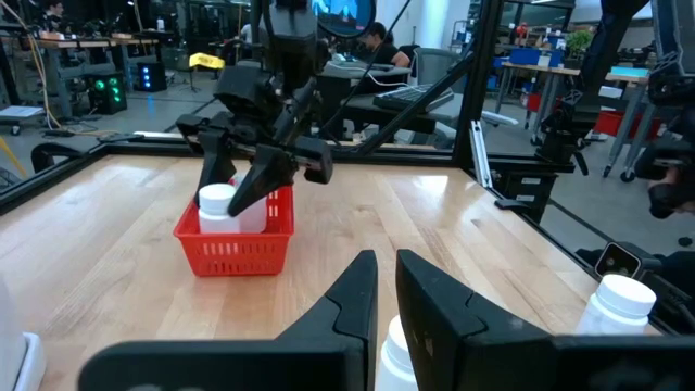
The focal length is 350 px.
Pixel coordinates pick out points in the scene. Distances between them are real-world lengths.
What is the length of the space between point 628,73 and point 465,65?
3.776 m

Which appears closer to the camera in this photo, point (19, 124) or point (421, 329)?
point (421, 329)

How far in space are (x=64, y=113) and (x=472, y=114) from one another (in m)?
4.362

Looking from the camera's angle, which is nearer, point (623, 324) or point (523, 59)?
point (623, 324)

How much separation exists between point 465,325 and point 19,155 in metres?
3.904

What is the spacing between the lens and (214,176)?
378mm

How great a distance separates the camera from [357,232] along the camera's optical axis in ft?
1.563

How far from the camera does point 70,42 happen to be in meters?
3.352

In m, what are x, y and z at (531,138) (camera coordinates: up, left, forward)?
(0.691, -2.060, 3.976)

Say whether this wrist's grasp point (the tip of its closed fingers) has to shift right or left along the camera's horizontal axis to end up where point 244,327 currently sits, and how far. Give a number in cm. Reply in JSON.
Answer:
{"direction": "left", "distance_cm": 10.2}

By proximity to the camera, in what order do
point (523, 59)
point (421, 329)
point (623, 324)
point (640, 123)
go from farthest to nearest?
point (523, 59) > point (640, 123) > point (623, 324) > point (421, 329)

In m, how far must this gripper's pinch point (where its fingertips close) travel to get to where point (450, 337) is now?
0.048

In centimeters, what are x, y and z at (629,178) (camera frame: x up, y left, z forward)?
(20.3, -275.3, 343.4)

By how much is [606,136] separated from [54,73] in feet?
19.646

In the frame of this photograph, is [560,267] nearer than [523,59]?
Yes

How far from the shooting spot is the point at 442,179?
2.297ft

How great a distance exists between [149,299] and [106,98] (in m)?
4.483

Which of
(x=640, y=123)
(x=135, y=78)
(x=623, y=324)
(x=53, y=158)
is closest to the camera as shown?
(x=623, y=324)

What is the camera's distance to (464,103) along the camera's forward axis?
0.734 metres

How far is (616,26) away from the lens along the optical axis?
2.206 feet

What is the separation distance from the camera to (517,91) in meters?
4.634

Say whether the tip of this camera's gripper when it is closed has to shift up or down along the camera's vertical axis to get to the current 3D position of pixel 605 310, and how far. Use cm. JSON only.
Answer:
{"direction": "down", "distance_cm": 7.1}

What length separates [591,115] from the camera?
75.0 cm

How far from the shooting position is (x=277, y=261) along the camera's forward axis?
365 millimetres

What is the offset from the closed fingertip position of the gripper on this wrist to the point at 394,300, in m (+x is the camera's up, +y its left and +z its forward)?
(-0.083, -0.035, 0.245)

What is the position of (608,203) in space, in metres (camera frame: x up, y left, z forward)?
(-0.035, -2.067, 2.785)

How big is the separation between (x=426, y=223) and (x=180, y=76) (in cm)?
536.2
